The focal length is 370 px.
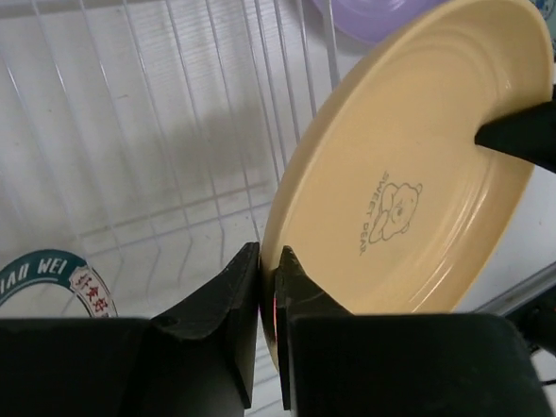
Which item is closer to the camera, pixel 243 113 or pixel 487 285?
pixel 243 113

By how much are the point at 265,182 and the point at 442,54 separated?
0.779ft

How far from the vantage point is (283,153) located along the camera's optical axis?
370 millimetres

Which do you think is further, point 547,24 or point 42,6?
point 547,24

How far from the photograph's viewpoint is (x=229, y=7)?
31.9cm

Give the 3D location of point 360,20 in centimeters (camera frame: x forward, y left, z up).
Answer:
(36.3, -8.1, 18.6)

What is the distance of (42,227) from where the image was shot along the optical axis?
12.25 inches

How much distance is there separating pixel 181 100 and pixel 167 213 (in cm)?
10.3

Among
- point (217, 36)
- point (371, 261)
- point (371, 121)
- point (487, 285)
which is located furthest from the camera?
point (487, 285)

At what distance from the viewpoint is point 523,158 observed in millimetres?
211

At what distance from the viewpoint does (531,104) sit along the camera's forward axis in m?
0.20

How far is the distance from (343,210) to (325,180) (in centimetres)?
2.3

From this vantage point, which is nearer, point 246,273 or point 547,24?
point 246,273

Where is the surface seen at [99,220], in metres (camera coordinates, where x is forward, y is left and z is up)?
(0.326, 0.157, -0.010)

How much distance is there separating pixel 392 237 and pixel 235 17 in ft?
0.80

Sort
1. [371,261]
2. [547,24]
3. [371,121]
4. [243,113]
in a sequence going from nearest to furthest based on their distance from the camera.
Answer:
[371,121], [371,261], [243,113], [547,24]

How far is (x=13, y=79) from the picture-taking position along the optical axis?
10.95 inches

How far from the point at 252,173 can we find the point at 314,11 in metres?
0.16

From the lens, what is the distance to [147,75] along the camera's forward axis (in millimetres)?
309

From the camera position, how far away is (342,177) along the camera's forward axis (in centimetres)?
15.2

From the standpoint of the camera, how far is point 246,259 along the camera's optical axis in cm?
12.3

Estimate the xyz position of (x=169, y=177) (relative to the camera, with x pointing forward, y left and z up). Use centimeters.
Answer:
(33.8, 9.9, 2.8)

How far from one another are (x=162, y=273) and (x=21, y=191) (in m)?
0.14
